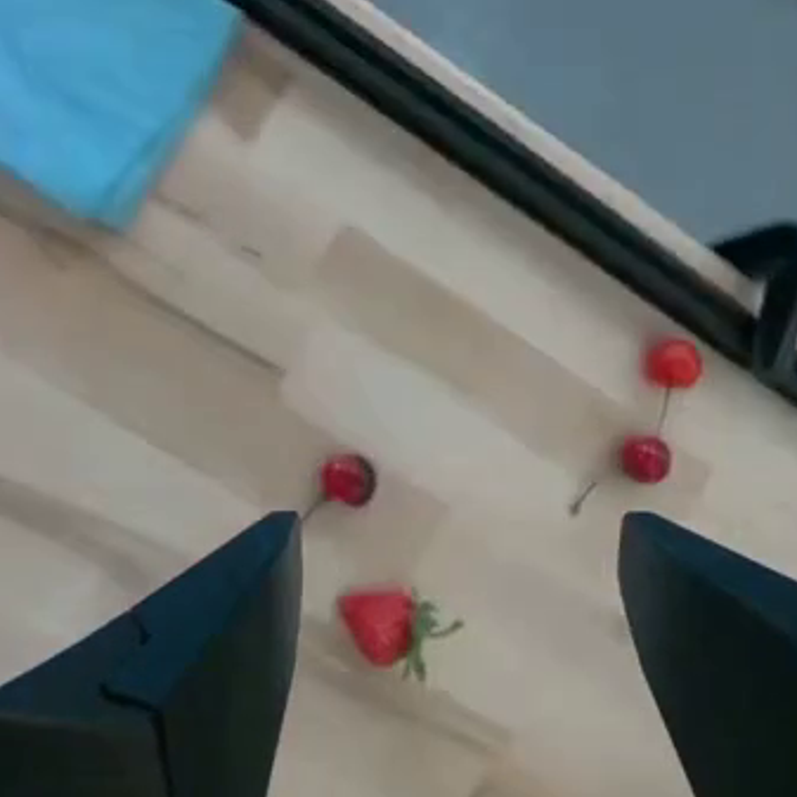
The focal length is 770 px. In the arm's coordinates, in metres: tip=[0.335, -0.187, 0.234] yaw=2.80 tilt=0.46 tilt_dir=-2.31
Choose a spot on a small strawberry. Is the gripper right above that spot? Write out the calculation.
Small strawberry: at (384, 623)
Going straight down, the gripper lands at: (328, 492)
Gap right in the image ≈ 0.026 m
Gap up in the image ≈ -0.061 m
Image right, in the arm's axes = (cos(yaw), sin(yaw)) = (cos(2.80), sin(2.80)) = (-0.942, 0.335)
Image up, in the arm's axes = (-sin(yaw), cos(yaw)) = (-0.335, -0.942)
Move = gap right × image right + gap up × image up = 0.026 × (-0.942, 0.335) + (-0.061) × (-0.335, -0.942) = (-0.004, 0.066) m
Target = tip + move = (0.335, -0.187) + (-0.004, 0.066) = (0.331, -0.121) m
Length of the move = √((-0.004)² + 0.066²) = 0.066 m
Lined up (within 0.02 m)? 0.066 ≥ 0.02, so no
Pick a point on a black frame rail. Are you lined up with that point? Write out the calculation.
Black frame rail: at (554, 190)
Going straight down, the gripper lands at: (328, 492)
Gap right in the image ≈ 0.114 m
Gap up in the image ≈ 0.155 m
Image right, in the arm's axes = (cos(yaw), sin(yaw)) = (cos(2.80), sin(2.80)) = (-0.942, 0.335)
Image up, in the arm's axes = (-sin(yaw), cos(yaw)) = (-0.335, -0.942)
Move = gap right × image right + gap up × image up = 0.114 × (-0.942, 0.335) + 0.155 × (-0.335, -0.942) = (-0.159, -0.108) m
Target = tip + move = (0.335, -0.187) + (-0.159, -0.108) = (0.176, -0.295) m
Length of the move = √((-0.159)² + (-0.108)²) = 0.192 m
Lined up (within 0.02 m)? 0.192 ≥ 0.02, so no
